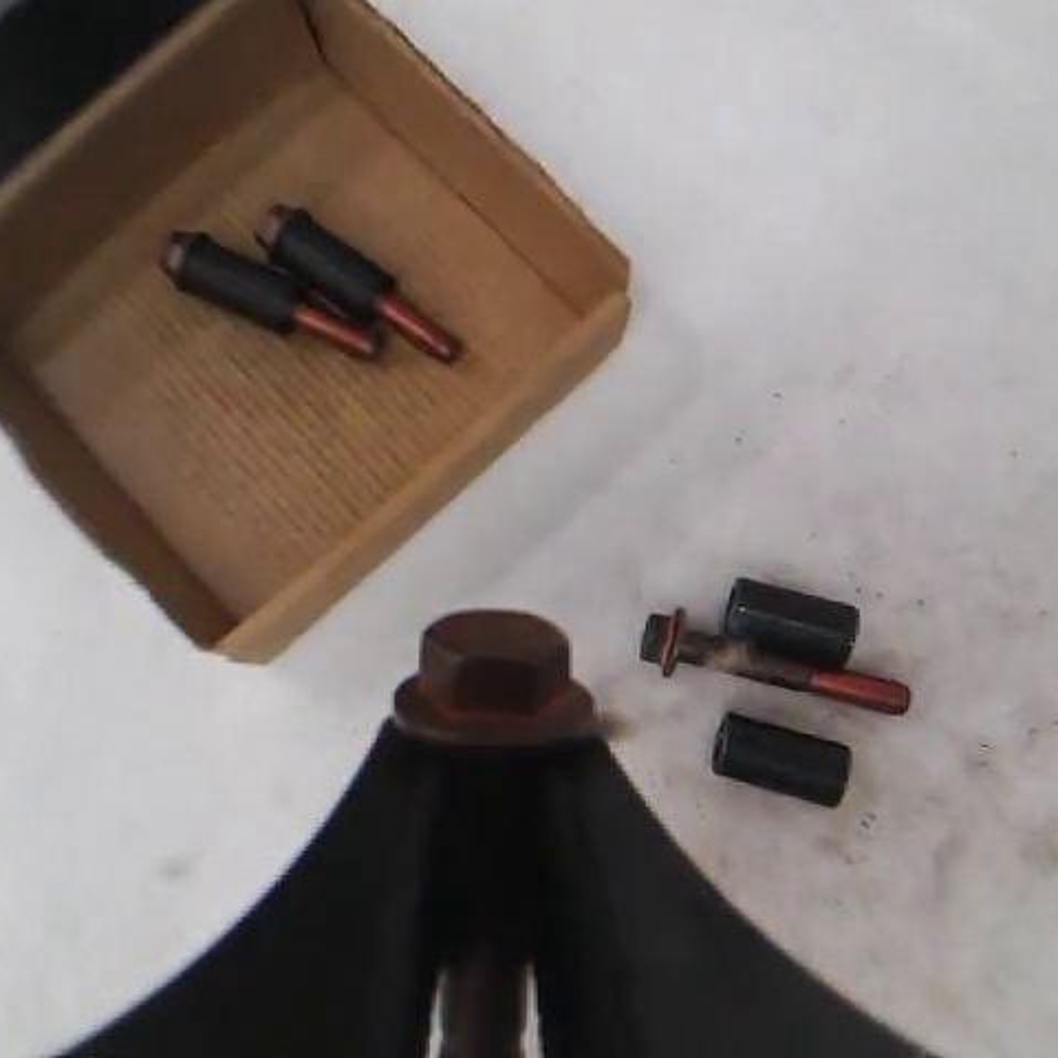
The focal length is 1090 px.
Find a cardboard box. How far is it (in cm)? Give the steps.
Position in the image: (426, 497)
Edge pixels: (54, 497), (479, 110)
Apparent size = sqrt((479 - 54)^2 + (497 - 110)^2) = 575 px
Physical size ≈ 18.1 cm
Distance from the camera = focal length * physical size / apparent size = 1090 * 18.1 / 575 = 34.3 cm
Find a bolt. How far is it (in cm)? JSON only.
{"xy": [494, 668], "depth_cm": 10.4}
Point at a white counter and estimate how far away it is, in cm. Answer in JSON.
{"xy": [997, 265], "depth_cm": 37.2}
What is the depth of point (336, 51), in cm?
39.0
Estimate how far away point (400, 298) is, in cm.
37.9
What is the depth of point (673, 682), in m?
0.348
